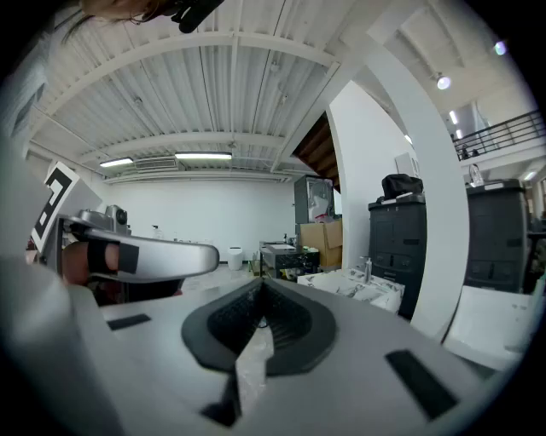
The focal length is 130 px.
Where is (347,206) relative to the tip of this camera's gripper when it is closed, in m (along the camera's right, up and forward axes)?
(0.820, 0.165, 1.064)

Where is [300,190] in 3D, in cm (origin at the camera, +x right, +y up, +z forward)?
(62.1, 50.3, 229.7)

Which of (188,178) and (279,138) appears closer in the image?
(279,138)

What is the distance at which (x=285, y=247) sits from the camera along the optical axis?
5.438 feet

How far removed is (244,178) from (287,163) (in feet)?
4.23

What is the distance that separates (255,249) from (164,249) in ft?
12.32

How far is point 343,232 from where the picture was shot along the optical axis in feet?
4.01

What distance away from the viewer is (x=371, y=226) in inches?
38.60

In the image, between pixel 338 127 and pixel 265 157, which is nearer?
pixel 338 127

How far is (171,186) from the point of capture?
3.27 m

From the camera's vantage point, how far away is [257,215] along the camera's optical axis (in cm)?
378.8

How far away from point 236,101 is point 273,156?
1.65 metres

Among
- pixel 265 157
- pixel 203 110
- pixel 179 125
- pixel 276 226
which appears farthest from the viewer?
pixel 276 226

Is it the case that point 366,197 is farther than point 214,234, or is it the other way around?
point 214,234

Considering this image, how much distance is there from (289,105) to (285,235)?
81.93 inches

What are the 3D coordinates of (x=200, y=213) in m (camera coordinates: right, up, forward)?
(-1.874, 0.121, 3.427)

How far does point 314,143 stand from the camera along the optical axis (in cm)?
216.1

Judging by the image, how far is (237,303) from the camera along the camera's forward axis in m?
0.08

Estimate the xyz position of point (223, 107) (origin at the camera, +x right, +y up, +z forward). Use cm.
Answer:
(-67.7, 170.5, 157.7)

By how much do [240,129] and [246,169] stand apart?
5.343 feet

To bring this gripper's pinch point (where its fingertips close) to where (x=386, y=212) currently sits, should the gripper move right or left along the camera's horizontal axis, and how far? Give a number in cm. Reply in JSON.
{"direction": "right", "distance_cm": 97.7}

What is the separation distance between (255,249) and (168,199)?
297.7cm

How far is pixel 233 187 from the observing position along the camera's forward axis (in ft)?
12.12

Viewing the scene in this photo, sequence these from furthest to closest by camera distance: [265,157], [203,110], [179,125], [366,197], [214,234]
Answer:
1. [214,234]
2. [265,157]
3. [179,125]
4. [203,110]
5. [366,197]

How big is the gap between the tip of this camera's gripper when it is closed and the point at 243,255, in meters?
3.73

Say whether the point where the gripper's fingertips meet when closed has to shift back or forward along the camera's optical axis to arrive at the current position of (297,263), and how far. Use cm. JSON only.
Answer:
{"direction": "forward", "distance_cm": 112.8}

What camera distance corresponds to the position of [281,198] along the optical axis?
4010 millimetres
